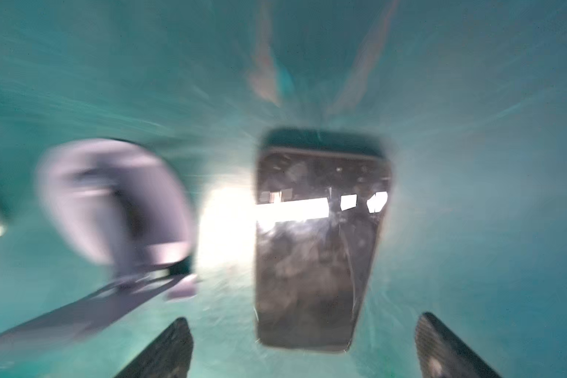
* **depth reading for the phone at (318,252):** 0.150m.
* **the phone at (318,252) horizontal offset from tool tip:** 0.013m to the right.
